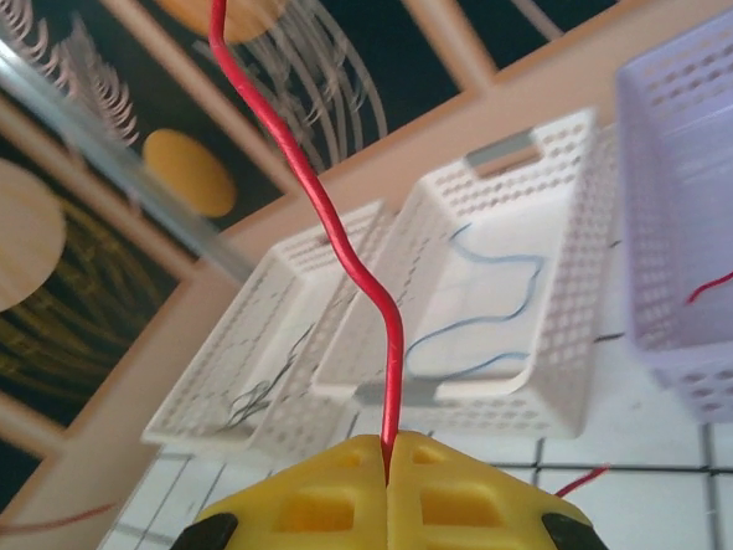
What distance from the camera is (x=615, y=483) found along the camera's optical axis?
283mm

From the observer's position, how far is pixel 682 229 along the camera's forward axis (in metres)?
0.370

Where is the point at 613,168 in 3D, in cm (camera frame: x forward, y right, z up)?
(43.9, 22.4, 9.7)

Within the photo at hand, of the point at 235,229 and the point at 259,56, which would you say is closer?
the point at 259,56

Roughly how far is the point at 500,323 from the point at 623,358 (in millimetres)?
118

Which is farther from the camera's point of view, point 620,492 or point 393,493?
point 620,492

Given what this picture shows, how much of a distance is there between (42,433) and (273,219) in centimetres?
47.4

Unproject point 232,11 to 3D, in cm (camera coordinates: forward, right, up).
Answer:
(61.0, -16.6, 32.6)

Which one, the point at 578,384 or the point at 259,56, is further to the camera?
the point at 259,56

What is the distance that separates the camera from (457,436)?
15.16 inches

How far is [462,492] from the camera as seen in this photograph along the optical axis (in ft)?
0.230

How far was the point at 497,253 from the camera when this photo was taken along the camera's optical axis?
50.7cm

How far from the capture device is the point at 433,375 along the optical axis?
1.466ft

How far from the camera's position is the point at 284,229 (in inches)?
34.59

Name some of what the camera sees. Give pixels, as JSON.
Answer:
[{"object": "red cable", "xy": [352, 265]}]

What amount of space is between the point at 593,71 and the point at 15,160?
0.828m

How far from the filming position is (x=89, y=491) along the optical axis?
0.722m

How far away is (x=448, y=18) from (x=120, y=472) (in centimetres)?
78.3
